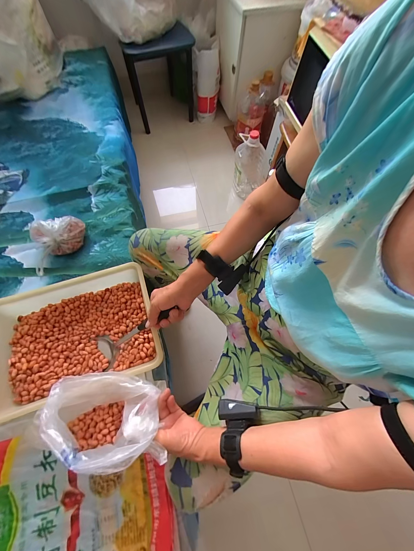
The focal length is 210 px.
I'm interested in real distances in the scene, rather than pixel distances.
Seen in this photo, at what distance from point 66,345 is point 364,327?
2.040 feet

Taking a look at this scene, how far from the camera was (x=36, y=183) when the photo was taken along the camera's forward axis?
0.77 metres

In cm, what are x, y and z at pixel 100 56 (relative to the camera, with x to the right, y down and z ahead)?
(-52.8, -108.4, 105.2)

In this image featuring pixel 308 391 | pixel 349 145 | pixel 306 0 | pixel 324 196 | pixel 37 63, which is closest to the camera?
pixel 349 145

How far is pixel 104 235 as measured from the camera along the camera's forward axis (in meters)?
0.68

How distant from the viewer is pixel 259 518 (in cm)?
116.4

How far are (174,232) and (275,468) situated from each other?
49.2 centimetres

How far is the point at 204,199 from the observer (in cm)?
175.9

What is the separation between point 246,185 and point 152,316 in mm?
1051

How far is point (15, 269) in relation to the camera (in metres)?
0.63

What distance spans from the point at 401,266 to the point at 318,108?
16.8cm

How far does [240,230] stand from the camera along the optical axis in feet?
1.27

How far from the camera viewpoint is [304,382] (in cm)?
39.3

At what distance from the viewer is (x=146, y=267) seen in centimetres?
58.1

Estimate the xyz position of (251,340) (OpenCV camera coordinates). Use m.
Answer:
(0.095, 0.139, 0.451)

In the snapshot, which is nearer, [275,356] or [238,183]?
[275,356]

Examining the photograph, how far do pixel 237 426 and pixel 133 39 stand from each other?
5.233ft

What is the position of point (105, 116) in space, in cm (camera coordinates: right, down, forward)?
(-43.2, -68.1, 90.9)

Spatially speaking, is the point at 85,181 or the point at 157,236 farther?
the point at 85,181

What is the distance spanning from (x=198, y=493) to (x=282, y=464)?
177 millimetres

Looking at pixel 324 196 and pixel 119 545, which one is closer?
pixel 324 196

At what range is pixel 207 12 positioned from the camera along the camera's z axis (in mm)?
1159

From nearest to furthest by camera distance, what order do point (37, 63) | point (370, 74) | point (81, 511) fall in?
point (370, 74) < point (81, 511) < point (37, 63)
